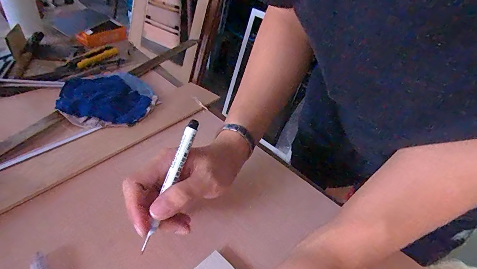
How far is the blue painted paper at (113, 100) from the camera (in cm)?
47.0
